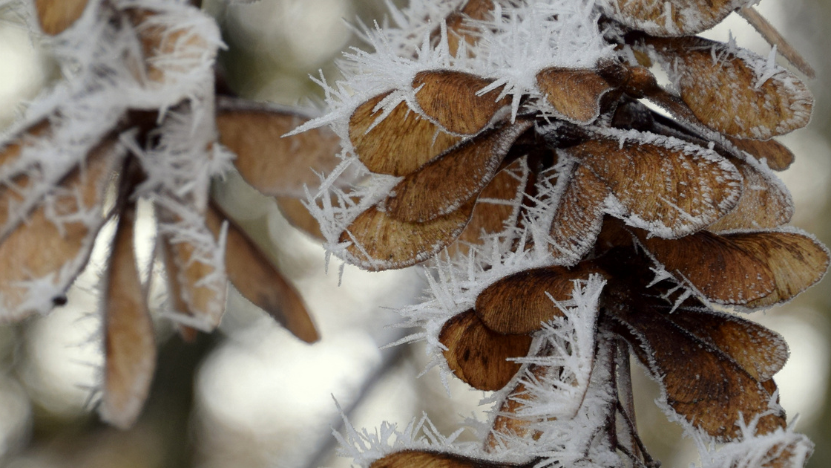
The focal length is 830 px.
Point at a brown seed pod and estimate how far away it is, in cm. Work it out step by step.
Position in the image: (126, 332)
Edges: (126, 206), (126, 426)
Apparent size = 426 − 206 = 220 px
Real size ≈ 3.1 cm
Distance = focal length × real size ÷ apparent size = 830 × 3.1 ÷ 220 = 11.7 cm
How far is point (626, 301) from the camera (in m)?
0.081
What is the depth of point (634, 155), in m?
0.075
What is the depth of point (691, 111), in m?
0.082
